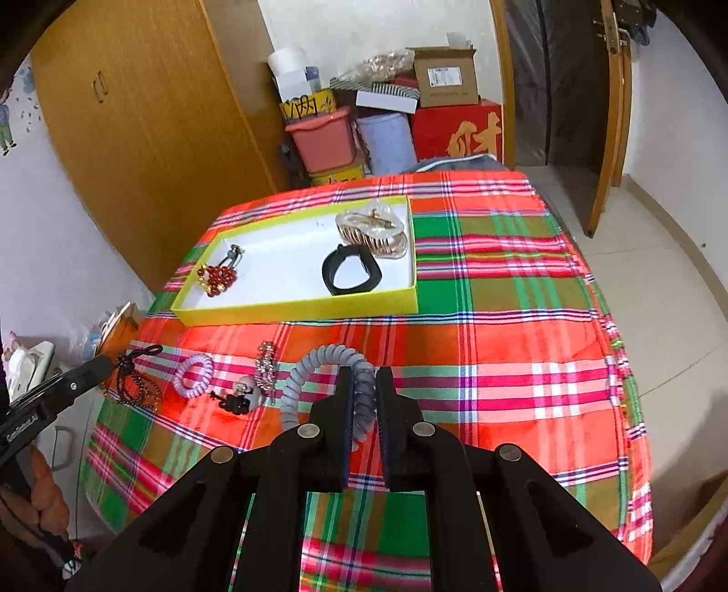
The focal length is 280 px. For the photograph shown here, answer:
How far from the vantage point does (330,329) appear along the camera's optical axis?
252 millimetres

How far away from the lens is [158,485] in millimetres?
171

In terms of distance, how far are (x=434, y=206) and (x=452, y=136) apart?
86.1cm

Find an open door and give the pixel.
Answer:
(613, 114)

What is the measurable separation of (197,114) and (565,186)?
5.806 ft

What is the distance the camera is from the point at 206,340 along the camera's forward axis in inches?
10.94

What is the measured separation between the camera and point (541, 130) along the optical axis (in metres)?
1.199

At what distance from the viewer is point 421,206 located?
0.350 meters

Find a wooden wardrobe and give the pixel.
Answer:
[150, 118]

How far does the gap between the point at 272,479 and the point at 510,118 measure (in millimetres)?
1454

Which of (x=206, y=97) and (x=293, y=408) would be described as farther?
(x=206, y=97)

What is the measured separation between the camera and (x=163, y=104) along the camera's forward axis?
466 mm

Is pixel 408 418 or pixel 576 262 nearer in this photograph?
pixel 408 418

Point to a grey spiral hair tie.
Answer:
(313, 364)

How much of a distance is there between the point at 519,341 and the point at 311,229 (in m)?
0.282

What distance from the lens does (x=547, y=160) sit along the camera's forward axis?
1.345 m

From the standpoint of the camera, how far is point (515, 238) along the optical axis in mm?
273

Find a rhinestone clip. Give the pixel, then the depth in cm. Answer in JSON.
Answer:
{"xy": [265, 364], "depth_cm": 22.9}

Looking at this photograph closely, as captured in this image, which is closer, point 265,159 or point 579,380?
point 579,380

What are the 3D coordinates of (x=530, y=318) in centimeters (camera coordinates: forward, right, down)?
(20.6, 14.3, 1.1)

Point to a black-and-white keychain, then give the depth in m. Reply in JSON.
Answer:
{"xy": [241, 396], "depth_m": 0.209}

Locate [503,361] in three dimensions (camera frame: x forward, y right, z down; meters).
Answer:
(0.191, 0.107, 0.043)
